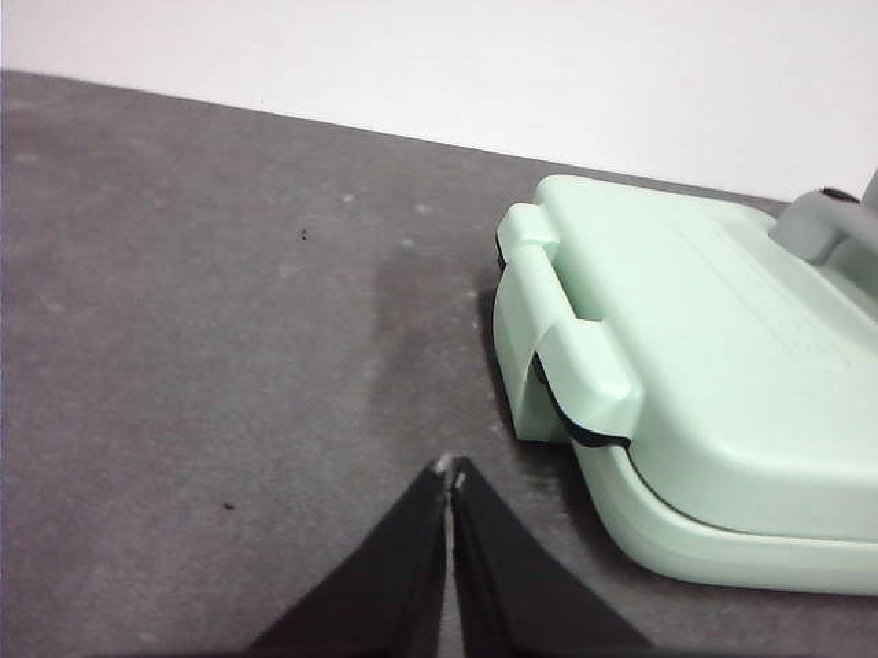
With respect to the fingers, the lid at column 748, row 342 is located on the right.
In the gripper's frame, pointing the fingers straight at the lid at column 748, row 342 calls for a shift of 4.8 inches to the right and 0.9 inches down.
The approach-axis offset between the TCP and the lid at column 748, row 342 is 5.2 inches.
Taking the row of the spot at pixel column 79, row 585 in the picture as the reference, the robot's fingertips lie above it.
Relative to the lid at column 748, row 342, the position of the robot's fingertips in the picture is lower.
